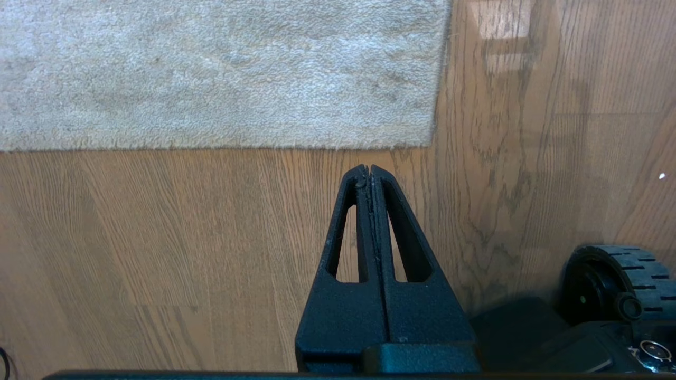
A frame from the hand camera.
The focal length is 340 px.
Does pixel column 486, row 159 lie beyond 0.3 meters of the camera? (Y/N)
Y.
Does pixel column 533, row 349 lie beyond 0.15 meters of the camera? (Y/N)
Y.
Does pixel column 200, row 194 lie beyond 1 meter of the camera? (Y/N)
N.
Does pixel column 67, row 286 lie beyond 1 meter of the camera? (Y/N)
N.
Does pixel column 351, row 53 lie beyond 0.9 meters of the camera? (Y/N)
N.
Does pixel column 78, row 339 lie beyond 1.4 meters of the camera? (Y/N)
N.
